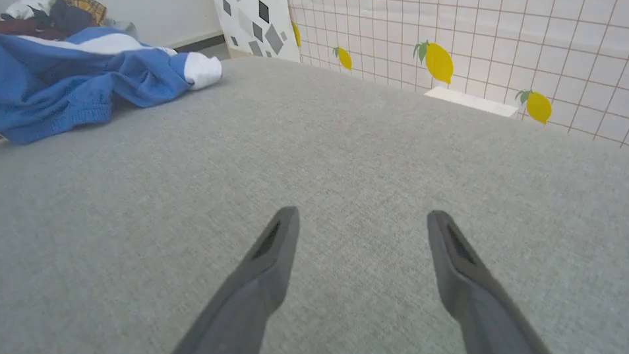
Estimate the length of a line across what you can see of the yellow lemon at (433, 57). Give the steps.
Actual size ≈ 12.0 cm
Endpoints: (419, 43), (452, 76)
Apparent size = √((452 - 419)² + (76 - 43)²) = 47 px
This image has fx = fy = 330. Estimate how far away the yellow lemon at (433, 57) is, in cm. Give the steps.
Depth = focal length · actual size / apparent size = 330 · 12.0 / 47 = 84.3 cm
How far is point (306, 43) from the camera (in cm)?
114.2
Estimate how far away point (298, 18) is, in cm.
110.1
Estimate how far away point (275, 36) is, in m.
1.242
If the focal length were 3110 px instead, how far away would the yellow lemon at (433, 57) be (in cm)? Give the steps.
Depth = focal length · actual size / apparent size = 3110 · 12.0 / 47 = 794.0 cm
